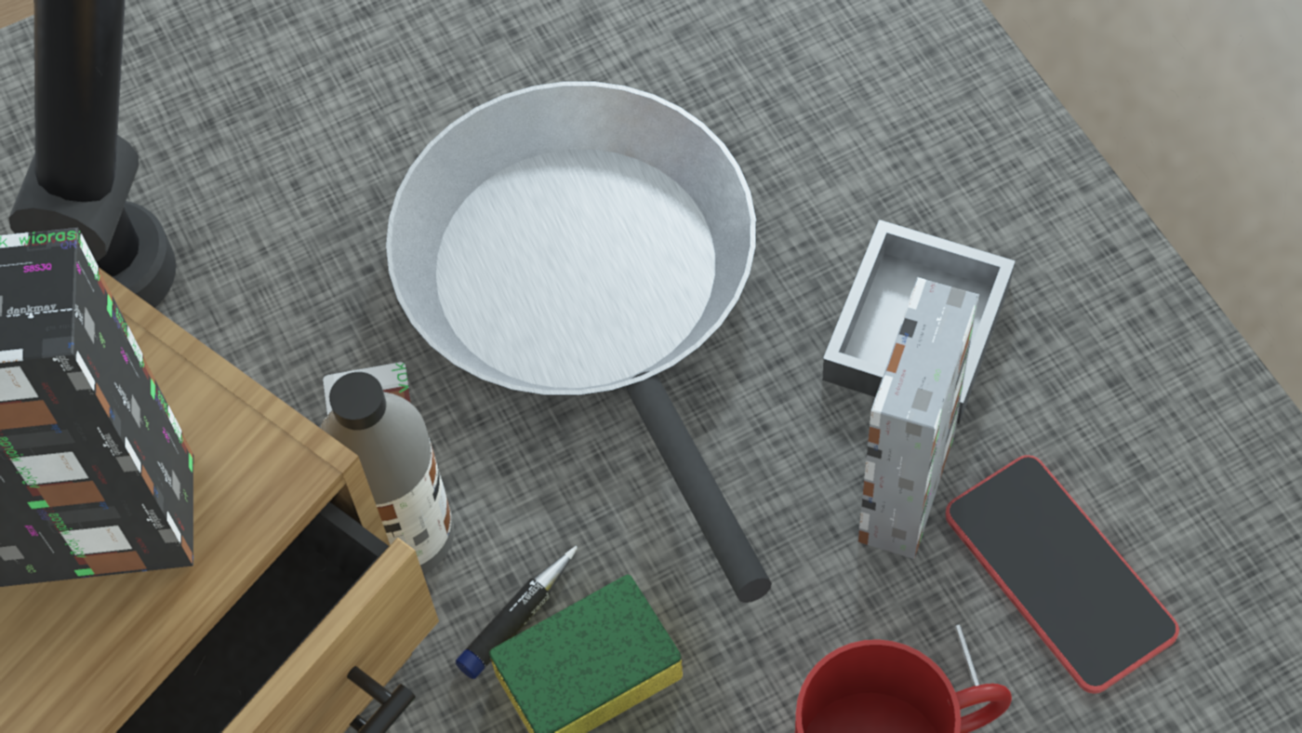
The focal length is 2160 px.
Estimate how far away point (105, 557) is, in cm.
106.7
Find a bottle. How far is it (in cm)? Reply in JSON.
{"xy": [393, 463], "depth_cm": 122.1}
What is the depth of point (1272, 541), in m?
1.325
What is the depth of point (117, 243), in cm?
139.0
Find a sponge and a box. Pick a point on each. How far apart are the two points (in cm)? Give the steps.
Sponge: at (588, 661), depth ≈ 126.9 cm
Box: at (915, 416), depth ≈ 118.0 cm
Offset across the image ≈ 23.3 cm
Depth offset = 126.9 − 118.0 = 8.9 cm
Straight-line distance = √(offset across the image² + depth offset²) = √(23.3² + 8.9²) = 24.9 cm
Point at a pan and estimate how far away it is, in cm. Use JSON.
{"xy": [582, 260], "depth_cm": 143.9}
